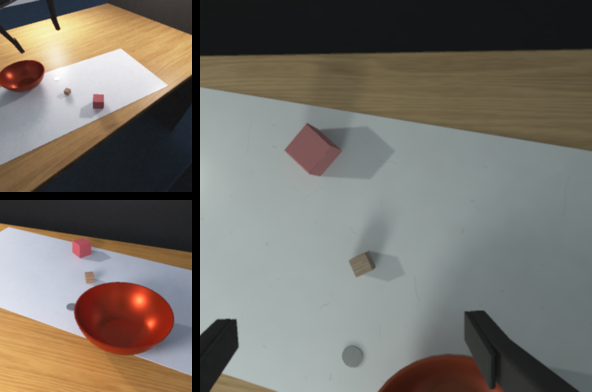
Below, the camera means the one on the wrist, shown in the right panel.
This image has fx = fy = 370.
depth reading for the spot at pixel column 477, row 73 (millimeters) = 397
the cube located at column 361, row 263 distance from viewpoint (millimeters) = 389
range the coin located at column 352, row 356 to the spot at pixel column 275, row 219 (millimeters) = 178
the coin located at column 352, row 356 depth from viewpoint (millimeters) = 408
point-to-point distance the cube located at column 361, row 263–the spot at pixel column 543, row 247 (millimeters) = 186
